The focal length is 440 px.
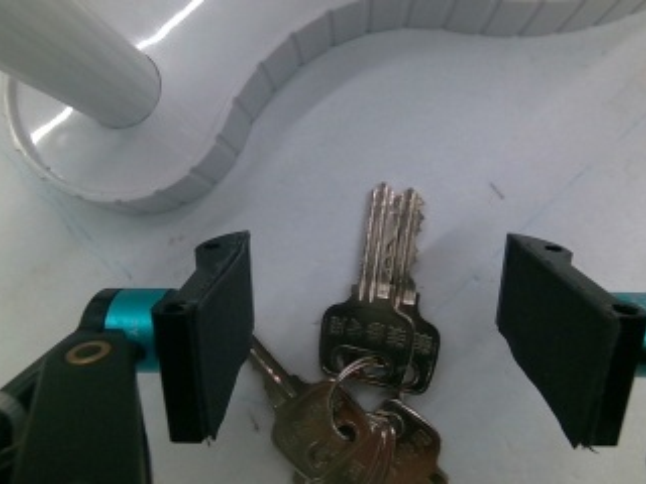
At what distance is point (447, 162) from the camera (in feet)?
0.384

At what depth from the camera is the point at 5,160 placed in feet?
0.413

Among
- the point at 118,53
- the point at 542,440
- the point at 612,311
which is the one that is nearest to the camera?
the point at 612,311

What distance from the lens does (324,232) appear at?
11.9 cm

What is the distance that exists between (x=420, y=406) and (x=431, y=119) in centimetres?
7.7

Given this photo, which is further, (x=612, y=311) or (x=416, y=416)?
(x=416, y=416)

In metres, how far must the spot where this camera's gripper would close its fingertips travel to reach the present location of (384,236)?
0.010

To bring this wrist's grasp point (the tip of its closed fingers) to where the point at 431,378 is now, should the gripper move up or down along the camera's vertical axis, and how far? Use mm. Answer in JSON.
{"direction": "down", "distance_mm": 28}

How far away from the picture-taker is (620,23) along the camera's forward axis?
11.5cm

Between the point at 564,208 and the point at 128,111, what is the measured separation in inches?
4.44

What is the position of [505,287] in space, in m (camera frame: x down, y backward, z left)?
(0.010, -0.092, -0.039)

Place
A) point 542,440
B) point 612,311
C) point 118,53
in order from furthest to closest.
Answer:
point 542,440, point 118,53, point 612,311

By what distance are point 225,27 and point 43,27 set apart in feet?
0.147

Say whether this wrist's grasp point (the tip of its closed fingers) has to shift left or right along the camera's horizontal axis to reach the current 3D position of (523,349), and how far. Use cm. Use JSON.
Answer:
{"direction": "right", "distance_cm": 2.6}

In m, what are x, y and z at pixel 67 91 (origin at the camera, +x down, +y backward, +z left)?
(-0.031, -0.092, 0.053)

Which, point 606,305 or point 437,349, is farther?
point 437,349

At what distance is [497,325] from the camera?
0.113 meters

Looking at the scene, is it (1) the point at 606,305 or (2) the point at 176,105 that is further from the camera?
(2) the point at 176,105

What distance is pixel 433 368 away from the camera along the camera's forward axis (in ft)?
0.366

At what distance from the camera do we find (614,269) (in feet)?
0.371

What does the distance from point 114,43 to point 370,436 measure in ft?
0.352

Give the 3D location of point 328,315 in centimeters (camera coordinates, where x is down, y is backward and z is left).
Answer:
(1.9, -11.5, -0.1)

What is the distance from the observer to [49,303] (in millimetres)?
123

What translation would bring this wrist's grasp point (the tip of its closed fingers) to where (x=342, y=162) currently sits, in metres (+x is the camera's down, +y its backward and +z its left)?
(-0.029, -0.006, 0.008)

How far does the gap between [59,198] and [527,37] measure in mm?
137

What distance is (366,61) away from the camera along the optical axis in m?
0.119
